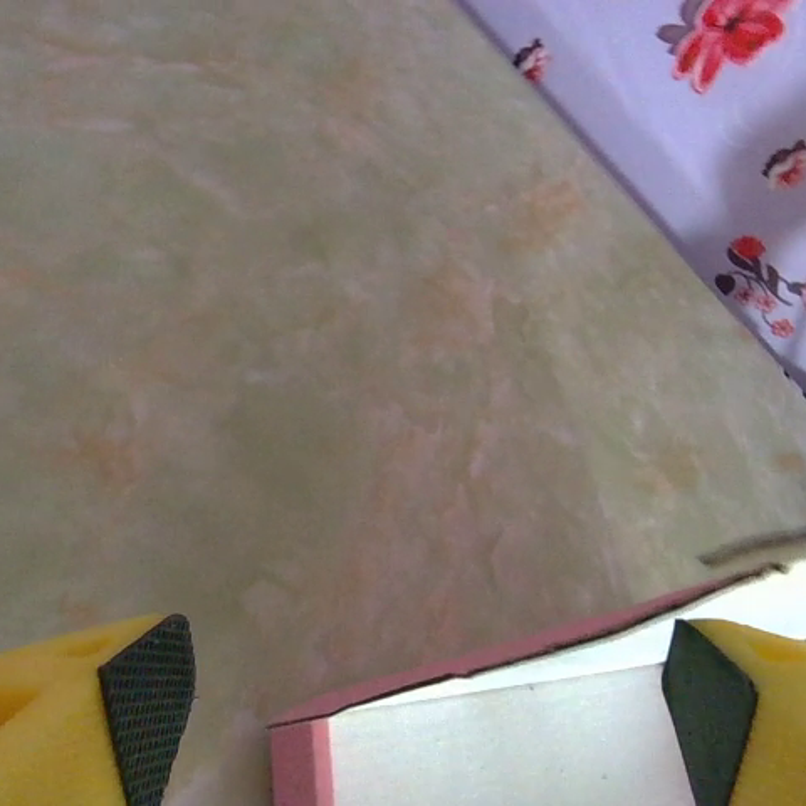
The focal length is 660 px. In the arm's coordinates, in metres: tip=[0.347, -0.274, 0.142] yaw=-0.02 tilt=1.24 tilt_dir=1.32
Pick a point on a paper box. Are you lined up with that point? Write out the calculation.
Paper box: at (521, 739)
Spot straight below the gripper: (172, 745)
Error right in the picture ≈ 0.129 m
Error up in the picture ≈ 0.017 m
Picture right, in the arm's axes = (cos(yaw), sin(yaw)) = (cos(-0.02), sin(-0.02)) = (1.000, -0.020)
Picture up, in the arm's axes = (-sin(yaw), cos(yaw)) = (0.020, 1.000)
Move = error right · picture right + error up · picture up = 0.129 · (1.000, -0.020) + 0.017 · (0.020, 1.000) = (0.129, 0.014) m
Target = tip + move = (0.347, -0.274) + (0.129, 0.014) = (0.476, -0.260) m
Distance to move = √(0.129² + 0.014²) = 0.130 m
Lined up (within 0.02 m)? 0.130 ≥ 0.02, so no
